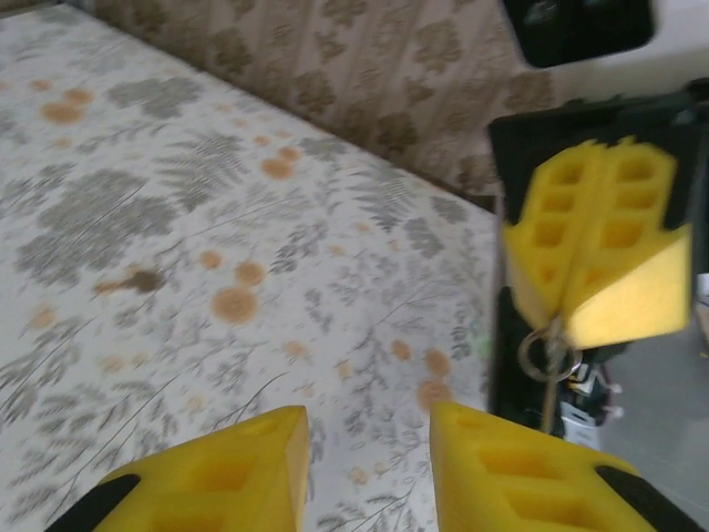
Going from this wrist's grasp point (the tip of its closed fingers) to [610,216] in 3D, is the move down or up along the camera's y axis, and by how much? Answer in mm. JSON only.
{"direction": "up", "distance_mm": 49}

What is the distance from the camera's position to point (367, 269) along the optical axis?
0.478m

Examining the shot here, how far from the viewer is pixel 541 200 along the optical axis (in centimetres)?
13.9

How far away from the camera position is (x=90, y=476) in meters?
0.268

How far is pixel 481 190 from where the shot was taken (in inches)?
27.24

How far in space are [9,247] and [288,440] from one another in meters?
0.387

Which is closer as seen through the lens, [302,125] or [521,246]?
[521,246]

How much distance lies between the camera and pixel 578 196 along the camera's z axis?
0.132 metres

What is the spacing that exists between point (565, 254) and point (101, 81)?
602mm

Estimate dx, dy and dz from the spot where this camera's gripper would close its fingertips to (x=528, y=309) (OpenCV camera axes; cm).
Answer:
(5.1, -2.1, 3.8)

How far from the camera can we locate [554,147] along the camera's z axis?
151 mm

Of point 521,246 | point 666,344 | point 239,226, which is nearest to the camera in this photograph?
point 521,246

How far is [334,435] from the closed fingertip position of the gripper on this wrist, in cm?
26.8

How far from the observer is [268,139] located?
57.6 cm

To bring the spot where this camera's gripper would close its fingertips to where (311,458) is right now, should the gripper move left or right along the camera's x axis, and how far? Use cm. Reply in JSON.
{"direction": "left", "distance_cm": 3.7}

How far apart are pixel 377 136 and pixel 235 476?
2.157 ft

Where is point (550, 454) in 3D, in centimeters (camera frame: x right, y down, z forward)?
(3.1, 3.0, 6.9)

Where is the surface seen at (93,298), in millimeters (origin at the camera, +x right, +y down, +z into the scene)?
(-213, 26, 345)

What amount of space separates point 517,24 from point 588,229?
0.079 m

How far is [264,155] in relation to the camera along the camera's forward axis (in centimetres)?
54.9

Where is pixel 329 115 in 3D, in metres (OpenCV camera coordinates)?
(-0.045, -0.239, 0.682)

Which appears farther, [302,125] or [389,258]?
[302,125]

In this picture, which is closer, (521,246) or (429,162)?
(521,246)

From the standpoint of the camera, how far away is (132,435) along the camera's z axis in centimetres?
29.1

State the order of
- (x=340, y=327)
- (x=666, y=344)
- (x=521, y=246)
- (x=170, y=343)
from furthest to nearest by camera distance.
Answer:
(x=666, y=344) → (x=340, y=327) → (x=170, y=343) → (x=521, y=246)

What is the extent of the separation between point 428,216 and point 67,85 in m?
0.470

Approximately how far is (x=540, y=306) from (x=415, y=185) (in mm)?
525
